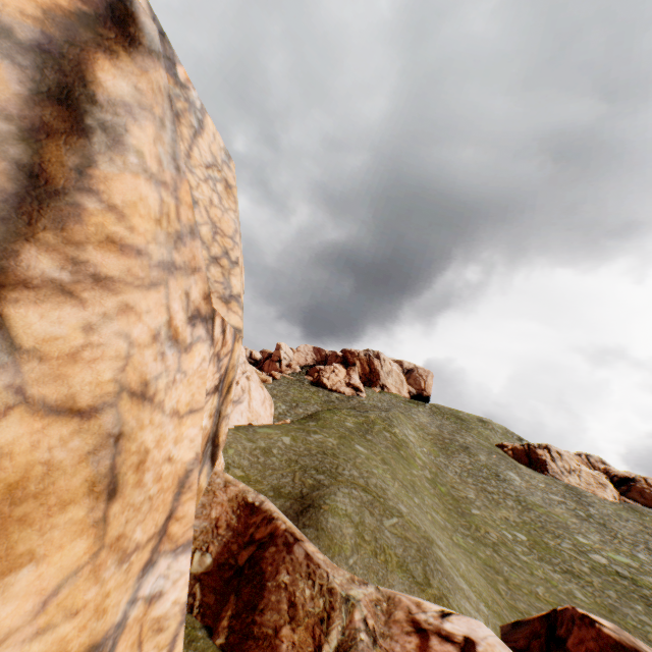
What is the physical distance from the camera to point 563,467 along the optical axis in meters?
53.1

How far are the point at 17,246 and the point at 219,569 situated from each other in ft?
39.9

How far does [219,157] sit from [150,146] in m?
5.83

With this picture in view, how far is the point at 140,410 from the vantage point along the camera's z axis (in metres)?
3.94

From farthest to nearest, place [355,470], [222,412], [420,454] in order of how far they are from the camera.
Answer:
[420,454], [355,470], [222,412]

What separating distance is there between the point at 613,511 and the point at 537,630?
40.0 metres

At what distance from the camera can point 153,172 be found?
12.2ft

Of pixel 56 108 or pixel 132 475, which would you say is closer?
pixel 56 108

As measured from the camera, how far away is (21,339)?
2.78 meters

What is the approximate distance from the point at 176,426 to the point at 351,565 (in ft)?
37.1

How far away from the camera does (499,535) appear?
82.8 ft

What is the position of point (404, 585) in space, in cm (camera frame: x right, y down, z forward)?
(303, 994, 1250)

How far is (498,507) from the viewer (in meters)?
31.5

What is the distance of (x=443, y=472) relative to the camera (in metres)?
35.9

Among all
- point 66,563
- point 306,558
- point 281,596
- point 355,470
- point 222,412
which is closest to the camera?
point 66,563

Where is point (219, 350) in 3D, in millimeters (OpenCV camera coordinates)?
(-2128, 499, 6516)

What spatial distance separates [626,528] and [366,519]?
122 ft

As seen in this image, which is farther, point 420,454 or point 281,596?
point 420,454

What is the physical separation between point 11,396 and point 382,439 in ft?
114

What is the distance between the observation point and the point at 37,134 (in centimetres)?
276

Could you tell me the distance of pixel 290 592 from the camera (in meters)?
9.62

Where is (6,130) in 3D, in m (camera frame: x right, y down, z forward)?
(-2.54, -1.55, 2.59)

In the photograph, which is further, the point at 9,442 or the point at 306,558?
the point at 306,558
